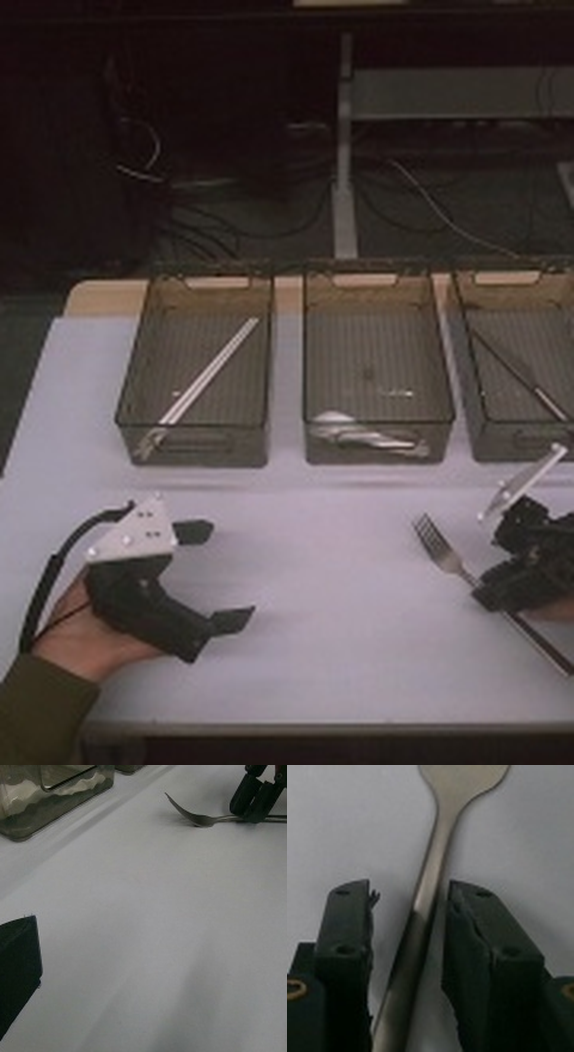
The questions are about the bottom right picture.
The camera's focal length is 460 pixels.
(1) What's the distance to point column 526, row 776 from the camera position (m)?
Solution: About 0.112 m from the camera.
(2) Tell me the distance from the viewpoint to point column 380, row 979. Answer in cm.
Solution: It's roughly 11.3 cm from the lens.
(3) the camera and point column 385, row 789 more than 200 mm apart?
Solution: nope
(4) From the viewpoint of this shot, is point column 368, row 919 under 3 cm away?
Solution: nope
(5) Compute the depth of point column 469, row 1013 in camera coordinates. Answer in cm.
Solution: It's 7.9 cm away.
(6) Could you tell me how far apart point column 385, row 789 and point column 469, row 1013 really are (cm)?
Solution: roughly 6.1 cm
